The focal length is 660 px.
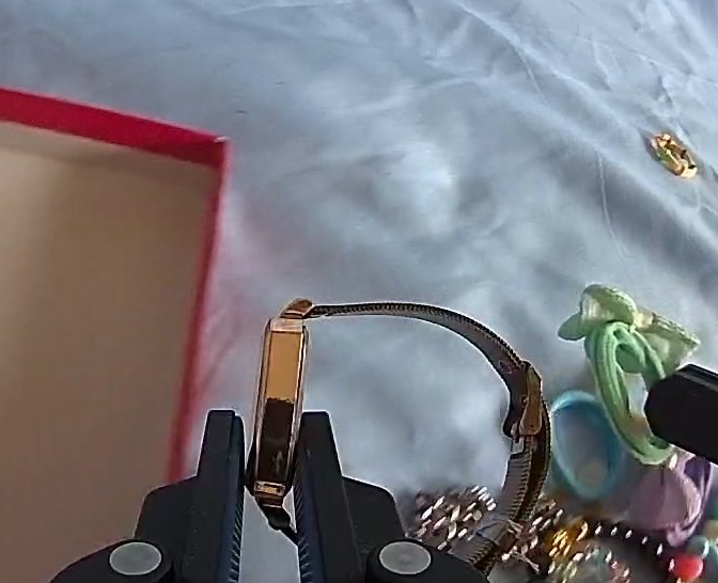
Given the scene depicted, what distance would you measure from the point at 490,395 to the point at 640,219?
0.128 meters

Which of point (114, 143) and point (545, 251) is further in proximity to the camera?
point (545, 251)

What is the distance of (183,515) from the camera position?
0.294ft

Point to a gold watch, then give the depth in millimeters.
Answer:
(277, 392), 115 millimeters

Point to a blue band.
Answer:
(590, 451)

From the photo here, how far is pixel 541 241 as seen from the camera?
0.880ft

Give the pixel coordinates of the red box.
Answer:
(216,248)

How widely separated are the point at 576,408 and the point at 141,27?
0.752ft

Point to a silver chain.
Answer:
(451, 515)

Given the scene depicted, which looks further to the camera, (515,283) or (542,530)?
(515,283)

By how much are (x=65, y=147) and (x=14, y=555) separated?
0.137 metres

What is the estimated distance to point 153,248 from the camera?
0.683 ft

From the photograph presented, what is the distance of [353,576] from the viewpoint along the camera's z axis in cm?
8.0

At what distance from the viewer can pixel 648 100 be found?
0.371m

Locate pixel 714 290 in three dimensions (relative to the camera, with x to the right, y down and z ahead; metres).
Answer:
(0.173, 0.001, 0.286)

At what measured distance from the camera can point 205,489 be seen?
9.3 centimetres

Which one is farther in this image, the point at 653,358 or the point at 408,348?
the point at 408,348

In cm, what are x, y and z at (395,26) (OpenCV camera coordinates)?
(2.1, -13.0, 30.7)

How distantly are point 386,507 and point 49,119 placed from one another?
0.577 ft

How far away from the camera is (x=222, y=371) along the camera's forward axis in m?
0.198

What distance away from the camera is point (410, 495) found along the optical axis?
0.639 ft
